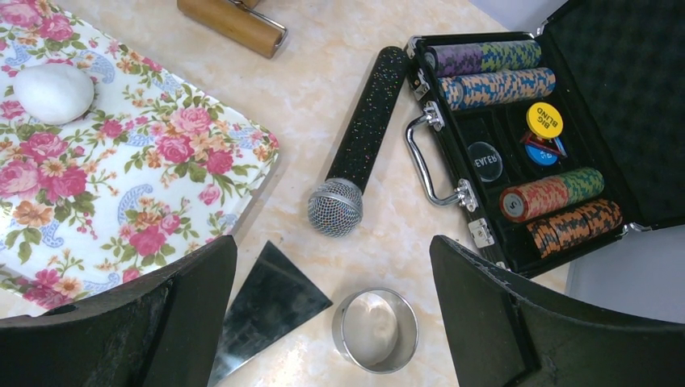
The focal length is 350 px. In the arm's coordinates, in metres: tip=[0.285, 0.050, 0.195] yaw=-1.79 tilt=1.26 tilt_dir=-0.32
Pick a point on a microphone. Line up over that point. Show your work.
Microphone: pixel (336, 205)
Spot straight below the gripper: (274, 289)
Gap right in the image ≈ 0.042 m
Gap up in the image ≈ 0.067 m
Image right, in the arm's axes = (cos(yaw), sin(yaw)) = (cos(-1.79), sin(-1.79)) = (-0.217, -0.976)
Image up, in the arm's axes = (-sin(yaw), cos(yaw)) = (0.976, -0.217)
Move = gap right · image right + gap up · image up = 0.042 · (-0.217, -0.976) + 0.067 · (0.976, -0.217) = (0.056, -0.056) m
New position = tip + move = (0.285, 0.050) + (0.056, -0.056) = (0.341, -0.006) m
Distance to move = √(0.056² + (-0.056)²) = 0.079 m
Lined up already (within 0.02 m)? 0.079 ≥ 0.02, so no
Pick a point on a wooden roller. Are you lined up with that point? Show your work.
Wooden roller: pixel (243, 24)
Spot straight below the gripper: (274, 289)
Gap right in the image ≈ -0.055 m
Gap up in the image ≈ 0.259 m
Image right, in the arm's axes = (cos(yaw), sin(yaw)) = (cos(-1.79), sin(-1.79)) = (-0.217, -0.976)
Image up, in the arm's axes = (-sin(yaw), cos(yaw)) = (0.976, -0.217)
Move = gap right · image right + gap up · image up = -0.055 · (-0.217, -0.976) + 0.259 · (0.976, -0.217) = (0.265, -0.003) m
New position = tip + move = (0.285, 0.050) + (0.265, -0.003) = (0.550, 0.047) m
Distance to move = √(0.265² + (-0.003)²) = 0.265 m
Lined up (within 0.02 m)? 0.265 ≥ 0.02, so no
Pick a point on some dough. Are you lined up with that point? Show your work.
Dough: pixel (53, 86)
Spot straight below the gripper: (274, 289)
Gap right in the image ≈ -0.192 m
Gap up in the image ≈ 0.149 m
Image right, in the arm's axes = (cos(yaw), sin(yaw)) = (cos(-1.79), sin(-1.79)) = (-0.217, -0.976)
Image up, in the arm's axes = (-sin(yaw), cos(yaw)) = (0.976, -0.217)
Move = gap right · image right + gap up · image up = -0.192 · (-0.217, -0.976) + 0.149 · (0.976, -0.217) = (0.187, 0.155) m
New position = tip + move = (0.285, 0.050) + (0.187, 0.155) = (0.472, 0.205) m
Distance to move = √(0.187² + 0.155²) = 0.243 m
Lined up (within 0.02 m)? 0.243 ≥ 0.02, so no
